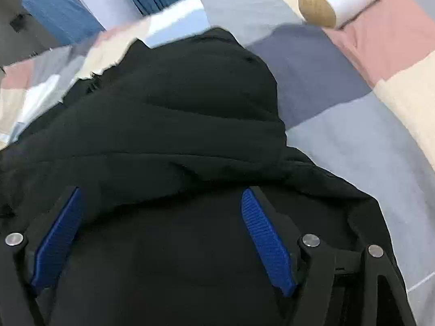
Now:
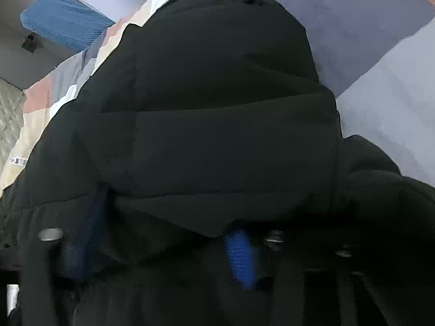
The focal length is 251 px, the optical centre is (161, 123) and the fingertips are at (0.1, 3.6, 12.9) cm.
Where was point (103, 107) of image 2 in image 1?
[144, 100]
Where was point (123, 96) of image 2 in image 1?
[160, 96]
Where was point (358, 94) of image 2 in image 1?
[302, 130]
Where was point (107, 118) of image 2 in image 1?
[146, 108]
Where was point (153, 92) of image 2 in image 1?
[182, 99]
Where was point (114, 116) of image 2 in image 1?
[153, 107]
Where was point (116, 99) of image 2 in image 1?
[154, 97]
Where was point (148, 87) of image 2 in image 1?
[179, 95]
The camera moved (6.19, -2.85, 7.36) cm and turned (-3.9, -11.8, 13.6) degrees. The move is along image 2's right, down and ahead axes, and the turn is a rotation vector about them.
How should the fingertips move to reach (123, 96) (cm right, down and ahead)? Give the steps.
In image 1: (160, 96)
Lens distortion: small
Corrected for the turn = (160, 96) rotated by (3.9, 11.8, -13.6) degrees = (204, 73)
Disparity in x = 204 - 123 = 81 px
Pixels from centre = 204 - 161 = 43 px
Depth = (focal length * move right - pixels from centre * move ahead) / disparity = (251 * 6.19 - 43 * 7.36) / 81 = (1553.69 - 316.48) / 81 = 1237.21 / 81 = 15.3 cm
Right of the camera = (x - centre x) * depth / focal length = (123 - 161) * 15.3 / 251 = -2.3 cm
Down from the camera = (y - centre y) * depth / focal length = (96 - 123) * 15.3 / 251 = -1.6 cm
Offset = (right, down, depth) - fingertips = (-2.3, -1.6, 15.3) - (0.1, 3.6, 12.9) = (-2.4, -5.2, 2.4) cm
If I closed now, would that point be between the fingertips? no
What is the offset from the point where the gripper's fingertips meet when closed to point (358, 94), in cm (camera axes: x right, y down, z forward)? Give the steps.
In image 1: (302, 130)
Lens distortion: noticeable, but triangulation still works here
Corrected for the turn = (302, 130) rotated by (3.9, 11.8, -13.6) degrees = (376, 67)
Disparity in y = 67 - 94 = -27 px
Pixels from centre = 67 - 123 = -56 px
Depth = (focal length * move down - pixels from centre * move ahead) / disparity = (251 * (-2.85) - (-56) * 7.36) / (-27) = (-715.35 - (-412.16)) / (-27) = -303.19 / (-27) = 11.2 cm
Right of the camera ~ 11.5 cm
Down from the camera ~ -1.7 cm
Offset = (right, down, depth) - fingertips = (11.5, -1.7, 11.2) - (0.1, 3.6, 12.9) = (11.4, -5.3, -1.7) cm
If I closed now, would that point be between the fingertips? no
